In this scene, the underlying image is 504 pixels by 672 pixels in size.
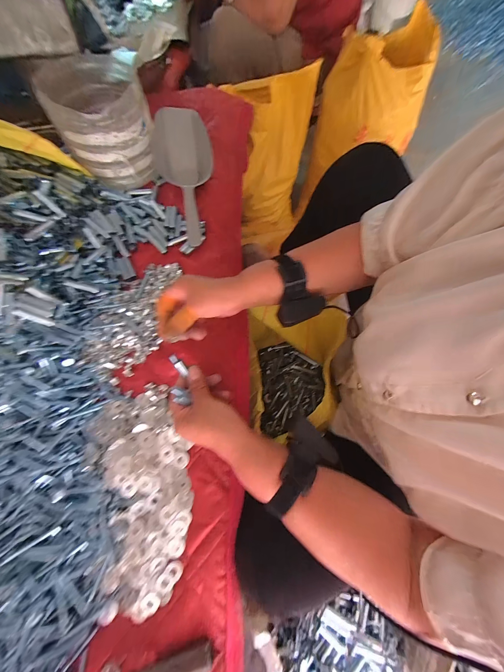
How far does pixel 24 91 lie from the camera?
1.766 ft

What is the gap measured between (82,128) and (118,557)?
614mm

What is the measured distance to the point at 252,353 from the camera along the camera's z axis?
19.37 inches

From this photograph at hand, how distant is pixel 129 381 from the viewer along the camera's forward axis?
40.5cm

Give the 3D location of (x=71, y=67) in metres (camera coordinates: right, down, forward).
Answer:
(-0.299, -0.446, 0.416)

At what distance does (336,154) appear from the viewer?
2.575ft

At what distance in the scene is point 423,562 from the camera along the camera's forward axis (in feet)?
0.759

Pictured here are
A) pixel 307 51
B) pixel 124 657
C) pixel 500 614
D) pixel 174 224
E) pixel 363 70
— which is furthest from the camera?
pixel 307 51

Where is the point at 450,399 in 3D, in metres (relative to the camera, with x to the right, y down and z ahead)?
(0.161, 0.051, 0.204)

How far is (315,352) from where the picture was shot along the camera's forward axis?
0.513m

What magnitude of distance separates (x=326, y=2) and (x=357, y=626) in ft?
5.044

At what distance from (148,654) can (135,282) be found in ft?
1.647

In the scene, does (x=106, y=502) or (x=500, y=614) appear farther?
(x=106, y=502)

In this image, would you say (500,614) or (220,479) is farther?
(220,479)

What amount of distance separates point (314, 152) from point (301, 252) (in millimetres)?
693

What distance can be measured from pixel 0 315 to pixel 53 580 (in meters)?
0.358

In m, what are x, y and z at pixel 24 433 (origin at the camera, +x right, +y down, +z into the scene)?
(-0.318, 0.137, 0.350)

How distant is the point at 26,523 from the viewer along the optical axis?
1.077 feet

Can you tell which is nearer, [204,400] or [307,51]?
[204,400]

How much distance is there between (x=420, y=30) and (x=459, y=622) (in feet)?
3.679

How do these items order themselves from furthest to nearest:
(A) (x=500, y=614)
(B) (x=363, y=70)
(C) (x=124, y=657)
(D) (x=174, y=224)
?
1. (B) (x=363, y=70)
2. (D) (x=174, y=224)
3. (C) (x=124, y=657)
4. (A) (x=500, y=614)

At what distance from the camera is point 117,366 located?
16.19 inches

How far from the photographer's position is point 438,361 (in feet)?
0.680
